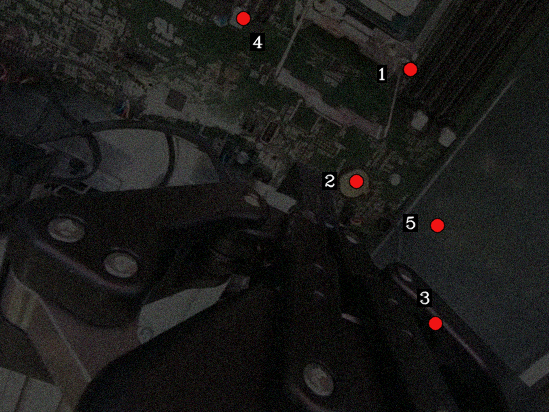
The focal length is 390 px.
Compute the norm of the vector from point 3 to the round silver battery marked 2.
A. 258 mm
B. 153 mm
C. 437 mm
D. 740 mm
B
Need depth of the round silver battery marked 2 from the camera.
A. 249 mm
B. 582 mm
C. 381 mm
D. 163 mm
A
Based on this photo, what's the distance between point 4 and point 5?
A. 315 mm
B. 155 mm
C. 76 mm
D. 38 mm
B
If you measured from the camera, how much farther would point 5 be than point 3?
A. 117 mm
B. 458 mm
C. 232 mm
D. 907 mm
A
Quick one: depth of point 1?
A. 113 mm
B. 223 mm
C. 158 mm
B
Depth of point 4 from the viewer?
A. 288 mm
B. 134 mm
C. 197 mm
C
